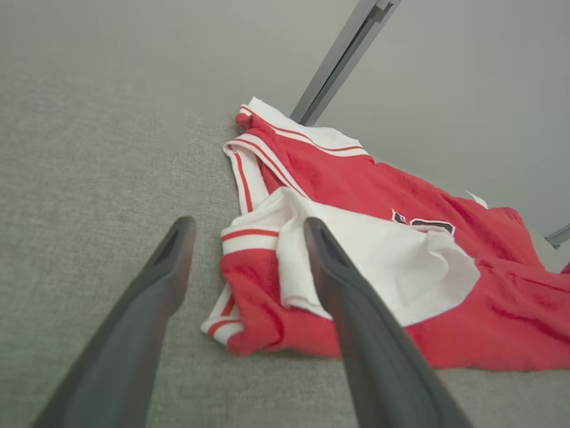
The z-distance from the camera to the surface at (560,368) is 248 millimeters.
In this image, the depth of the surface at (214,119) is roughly 248 millimeters.
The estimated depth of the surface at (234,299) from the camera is 141 millimeters.
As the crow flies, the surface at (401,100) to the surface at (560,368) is 546 millimeters.
